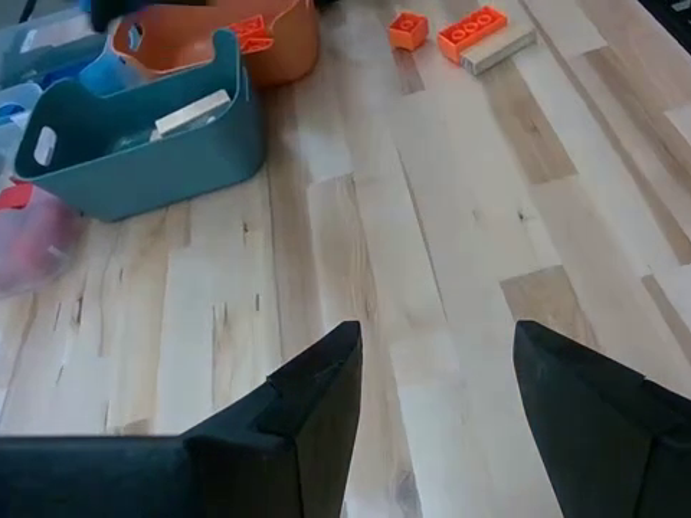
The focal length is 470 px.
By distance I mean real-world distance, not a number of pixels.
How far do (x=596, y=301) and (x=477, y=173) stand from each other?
0.477ft

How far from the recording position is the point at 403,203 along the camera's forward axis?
1.273 feet

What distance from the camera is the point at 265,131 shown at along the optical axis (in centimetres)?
48.9

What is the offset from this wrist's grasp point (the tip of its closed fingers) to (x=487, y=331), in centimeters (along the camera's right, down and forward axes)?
(7.5, 2.9, 20.1)

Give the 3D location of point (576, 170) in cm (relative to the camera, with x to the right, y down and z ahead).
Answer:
(18.6, -7.1, 35.8)

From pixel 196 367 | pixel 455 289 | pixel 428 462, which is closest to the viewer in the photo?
pixel 428 462

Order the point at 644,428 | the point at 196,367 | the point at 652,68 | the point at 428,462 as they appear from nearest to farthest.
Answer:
the point at 644,428
the point at 428,462
the point at 196,367
the point at 652,68

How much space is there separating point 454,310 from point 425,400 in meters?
0.067

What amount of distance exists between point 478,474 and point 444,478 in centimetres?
2.1

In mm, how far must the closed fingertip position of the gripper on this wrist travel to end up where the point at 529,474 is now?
200

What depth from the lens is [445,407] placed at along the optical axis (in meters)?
0.290

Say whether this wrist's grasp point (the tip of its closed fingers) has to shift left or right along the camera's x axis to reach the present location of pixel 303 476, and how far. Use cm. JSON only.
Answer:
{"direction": "left", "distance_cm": 2.7}

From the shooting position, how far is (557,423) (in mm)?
80

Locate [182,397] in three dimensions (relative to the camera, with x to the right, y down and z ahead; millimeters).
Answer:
(-117, 101, 350)

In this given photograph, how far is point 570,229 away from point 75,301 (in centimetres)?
42.0

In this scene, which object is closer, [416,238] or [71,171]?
[416,238]

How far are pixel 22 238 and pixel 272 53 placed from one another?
0.281m

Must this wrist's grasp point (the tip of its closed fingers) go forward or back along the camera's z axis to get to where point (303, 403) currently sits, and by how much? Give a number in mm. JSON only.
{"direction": "back", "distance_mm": 40}

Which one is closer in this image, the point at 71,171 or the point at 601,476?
the point at 601,476

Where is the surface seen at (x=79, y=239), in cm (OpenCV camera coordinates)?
(-25.4, -1.9, 47.6)

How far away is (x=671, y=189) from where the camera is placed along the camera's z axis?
32.4cm

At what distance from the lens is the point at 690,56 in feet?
1.271

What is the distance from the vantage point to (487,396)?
0.940ft

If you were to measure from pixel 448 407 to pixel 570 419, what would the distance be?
0.744ft

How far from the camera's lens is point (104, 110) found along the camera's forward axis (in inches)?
20.19

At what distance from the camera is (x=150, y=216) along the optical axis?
0.466m
